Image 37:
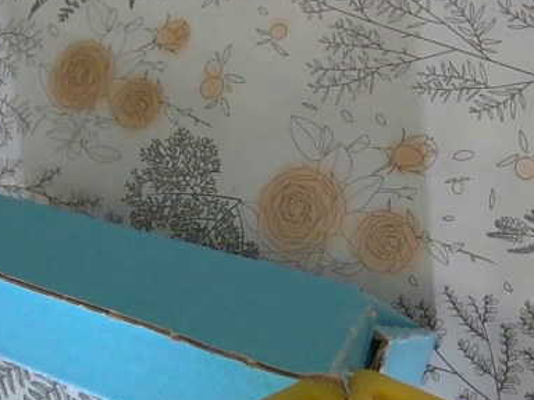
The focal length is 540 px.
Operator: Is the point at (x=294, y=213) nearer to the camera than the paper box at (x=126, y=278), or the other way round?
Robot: That's the paper box at (x=126, y=278).
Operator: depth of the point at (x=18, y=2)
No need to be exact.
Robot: Around 332 millimeters.
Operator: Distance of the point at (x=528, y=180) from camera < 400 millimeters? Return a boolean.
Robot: True
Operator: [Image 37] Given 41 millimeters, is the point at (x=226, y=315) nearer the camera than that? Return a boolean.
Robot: False
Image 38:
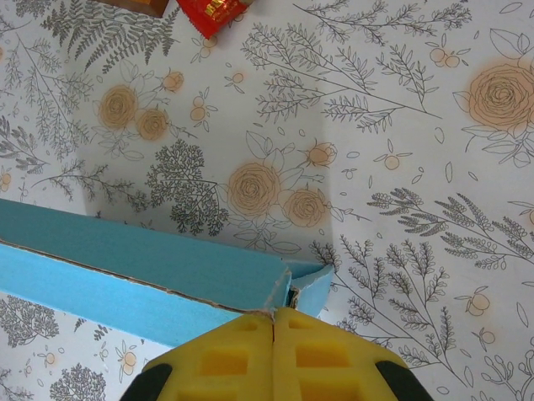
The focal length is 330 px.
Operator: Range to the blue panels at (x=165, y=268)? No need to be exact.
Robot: About 102 millimeters from the camera.
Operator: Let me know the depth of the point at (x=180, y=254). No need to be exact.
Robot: Looks like 109 millimeters.
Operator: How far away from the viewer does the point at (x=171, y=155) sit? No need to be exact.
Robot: It's roughly 266 millimeters from the lens.
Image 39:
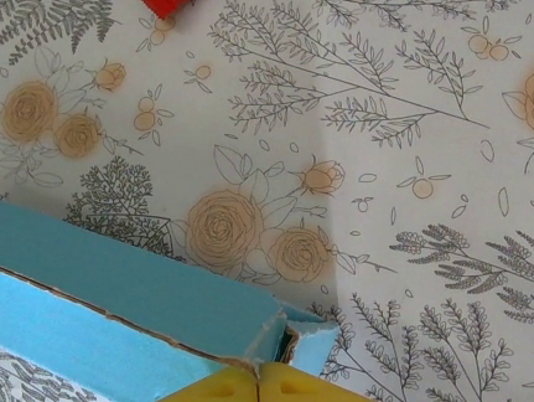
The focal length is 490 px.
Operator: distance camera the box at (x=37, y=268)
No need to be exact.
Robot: The depth is 110 millimeters.
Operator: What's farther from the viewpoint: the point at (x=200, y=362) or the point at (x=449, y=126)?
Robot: I'd go with the point at (x=449, y=126).
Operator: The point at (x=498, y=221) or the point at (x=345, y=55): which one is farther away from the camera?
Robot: The point at (x=345, y=55), I'd say.
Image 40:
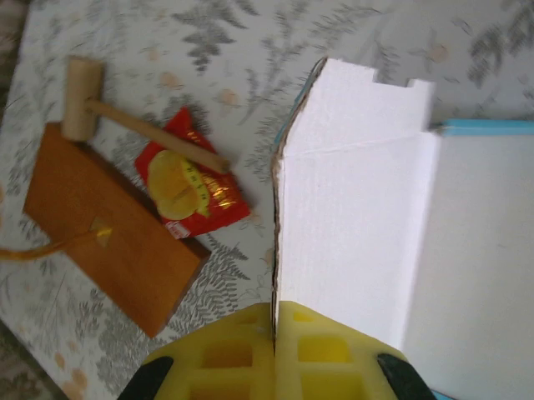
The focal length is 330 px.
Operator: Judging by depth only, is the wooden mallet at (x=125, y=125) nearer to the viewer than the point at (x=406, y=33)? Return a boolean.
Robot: False
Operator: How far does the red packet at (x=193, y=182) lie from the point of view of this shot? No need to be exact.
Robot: Somewhere near 260 millimeters.
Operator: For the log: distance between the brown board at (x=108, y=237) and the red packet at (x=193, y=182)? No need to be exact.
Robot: Approximately 126 millimeters.
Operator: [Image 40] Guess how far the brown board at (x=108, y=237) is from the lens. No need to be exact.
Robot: That's 319 millimeters.
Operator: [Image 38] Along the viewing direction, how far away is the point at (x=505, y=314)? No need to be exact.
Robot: 190 millimeters from the camera.
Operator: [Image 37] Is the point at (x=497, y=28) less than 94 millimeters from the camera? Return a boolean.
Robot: False
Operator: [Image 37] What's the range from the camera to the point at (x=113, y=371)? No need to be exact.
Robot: I'd say 105 millimeters.
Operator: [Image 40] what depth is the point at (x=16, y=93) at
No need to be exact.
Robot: Estimated at 355 millimeters.
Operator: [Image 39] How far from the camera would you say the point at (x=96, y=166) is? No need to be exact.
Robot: The camera is 270 millimeters from the point at (x=96, y=166).
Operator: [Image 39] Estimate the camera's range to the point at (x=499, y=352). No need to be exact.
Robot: Looks like 205 millimeters.
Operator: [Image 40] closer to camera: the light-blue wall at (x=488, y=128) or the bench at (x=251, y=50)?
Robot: The light-blue wall is the nearer one.
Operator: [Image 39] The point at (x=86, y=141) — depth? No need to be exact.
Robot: About 275 millimeters from the camera.
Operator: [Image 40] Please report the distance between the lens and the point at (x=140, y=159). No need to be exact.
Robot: The point at (x=140, y=159) sits about 293 millimeters away.
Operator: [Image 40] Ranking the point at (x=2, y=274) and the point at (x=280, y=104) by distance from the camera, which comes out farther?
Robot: Farther: the point at (x=2, y=274)
